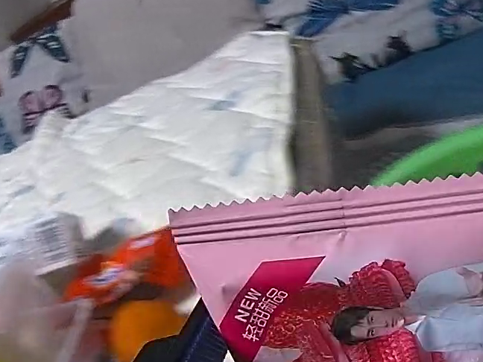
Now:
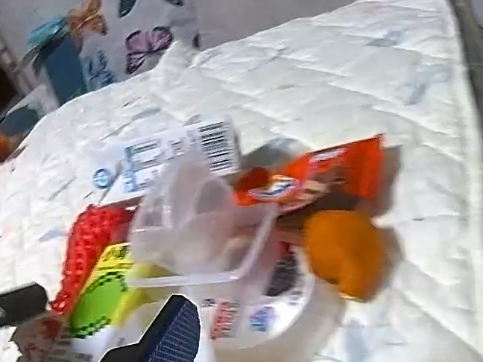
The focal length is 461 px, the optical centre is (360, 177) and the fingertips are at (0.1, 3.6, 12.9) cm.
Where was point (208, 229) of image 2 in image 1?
[36, 328]
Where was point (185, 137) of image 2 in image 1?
[30, 233]
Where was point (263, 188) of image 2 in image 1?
[97, 275]
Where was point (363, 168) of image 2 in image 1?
[168, 257]
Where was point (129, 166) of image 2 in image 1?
out of view
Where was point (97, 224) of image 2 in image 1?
out of view
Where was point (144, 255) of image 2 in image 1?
out of view
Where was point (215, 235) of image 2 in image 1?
[42, 333]
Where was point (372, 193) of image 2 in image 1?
[177, 279]
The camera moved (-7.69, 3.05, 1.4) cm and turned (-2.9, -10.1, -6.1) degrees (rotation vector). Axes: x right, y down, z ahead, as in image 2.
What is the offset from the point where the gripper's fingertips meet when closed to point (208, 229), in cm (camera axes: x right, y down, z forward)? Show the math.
In image 1: (36, 328)
Lens distortion: too large to triangulate
Depth ≈ 21.1 cm
Right of the camera ≈ -7.3 cm
Down from the camera ≈ 2.5 cm
From the fingertips = (right, down, depth) - fingertips = (-7.3, 2.5, 21.1) - (0.1, 3.6, 12.9) = (-7.4, -1.1, 8.2) cm
Would the fingertips close on that exact spot? no
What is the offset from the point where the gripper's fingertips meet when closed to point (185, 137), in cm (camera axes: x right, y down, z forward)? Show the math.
In image 1: (30, 233)
Lens distortion: too large to triangulate
Depth ≈ 29.4 cm
Right of the camera ≈ -11.8 cm
Down from the camera ≈ -2.7 cm
From the fingertips = (right, down, depth) - fingertips = (-11.8, -2.7, 29.4) - (0.1, 3.6, 12.9) = (-11.9, -6.3, 16.5) cm
Would the fingertips close on that exact spot? no
